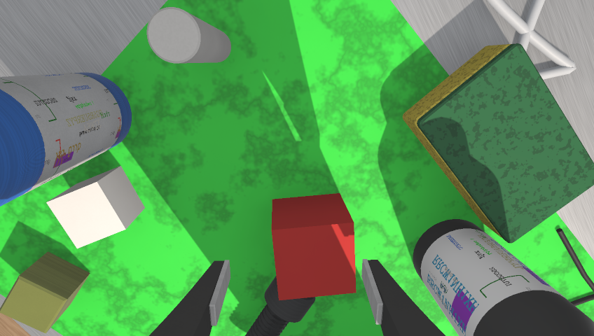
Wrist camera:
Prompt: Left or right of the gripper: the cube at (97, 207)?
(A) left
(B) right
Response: A

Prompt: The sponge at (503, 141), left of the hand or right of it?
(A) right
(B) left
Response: A

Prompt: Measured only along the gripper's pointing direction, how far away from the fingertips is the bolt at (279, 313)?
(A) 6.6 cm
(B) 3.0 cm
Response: B

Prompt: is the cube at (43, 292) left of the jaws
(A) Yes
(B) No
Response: A

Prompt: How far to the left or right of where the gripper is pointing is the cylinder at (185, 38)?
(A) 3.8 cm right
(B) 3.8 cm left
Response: B

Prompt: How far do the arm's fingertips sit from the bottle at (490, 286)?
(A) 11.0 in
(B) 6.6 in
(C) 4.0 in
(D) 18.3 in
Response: C

